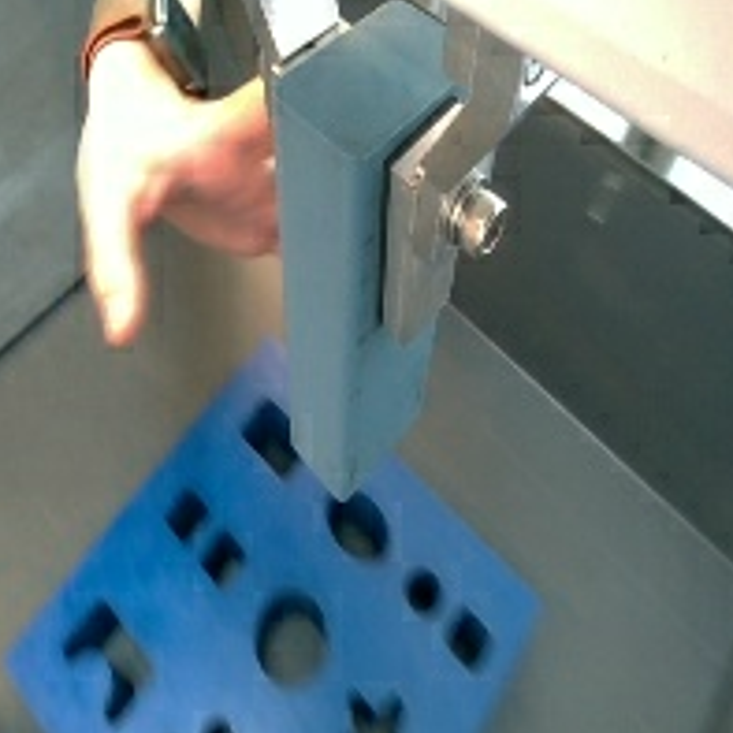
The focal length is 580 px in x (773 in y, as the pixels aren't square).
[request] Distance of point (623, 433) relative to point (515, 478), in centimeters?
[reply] Around 8.4cm.
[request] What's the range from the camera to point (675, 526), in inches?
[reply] About 17.1in from the camera.
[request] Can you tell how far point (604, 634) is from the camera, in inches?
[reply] Point (604, 634) sits about 15.7in away.
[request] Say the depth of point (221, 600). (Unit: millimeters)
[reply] 342mm from the camera.
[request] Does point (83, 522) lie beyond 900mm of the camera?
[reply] Nope.
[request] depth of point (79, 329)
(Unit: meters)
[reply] Point (79, 329) sits about 0.470m away.
